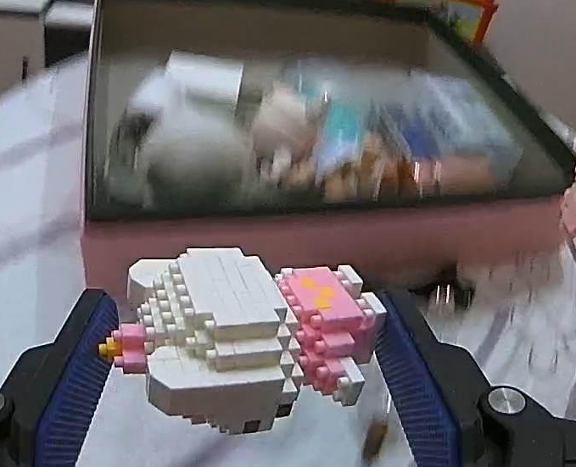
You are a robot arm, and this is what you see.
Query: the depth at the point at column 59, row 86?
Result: 323 millimeters.
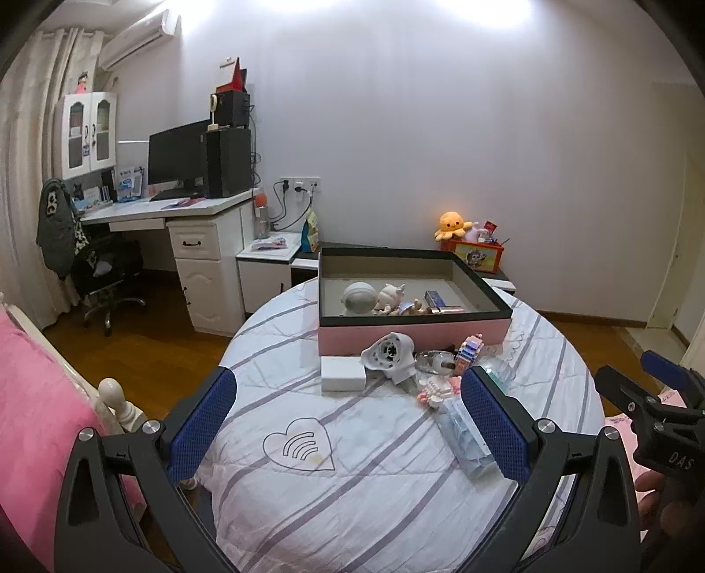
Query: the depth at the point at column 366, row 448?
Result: 226 millimeters.
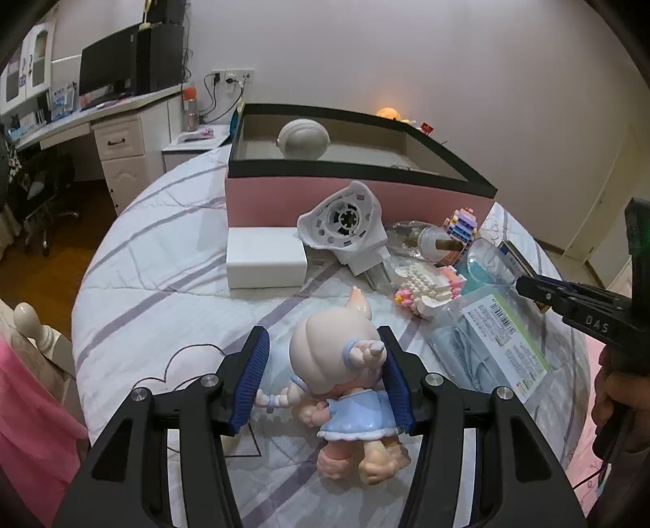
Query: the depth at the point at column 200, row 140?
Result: 1026 millimeters.
